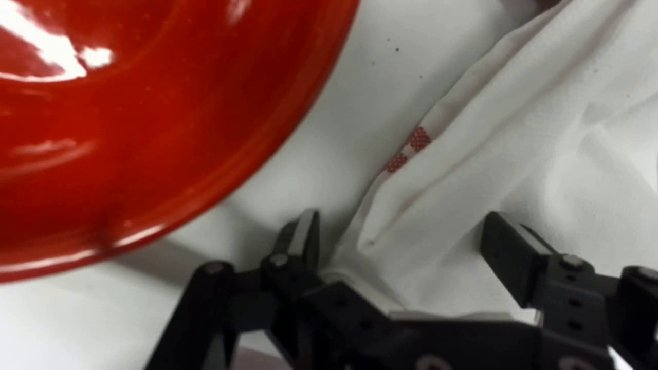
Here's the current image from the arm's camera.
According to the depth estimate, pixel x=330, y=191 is 16cm from the camera.
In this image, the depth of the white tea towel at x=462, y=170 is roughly 14cm.
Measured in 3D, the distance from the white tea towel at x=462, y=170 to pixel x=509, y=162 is 2cm.
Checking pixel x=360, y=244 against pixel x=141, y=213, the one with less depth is pixel x=141, y=213.
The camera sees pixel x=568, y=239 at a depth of 16cm.
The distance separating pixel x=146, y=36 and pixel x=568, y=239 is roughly 18cm.
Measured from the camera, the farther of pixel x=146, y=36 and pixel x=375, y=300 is pixel x=375, y=300.
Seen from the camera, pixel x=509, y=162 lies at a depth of 14cm.
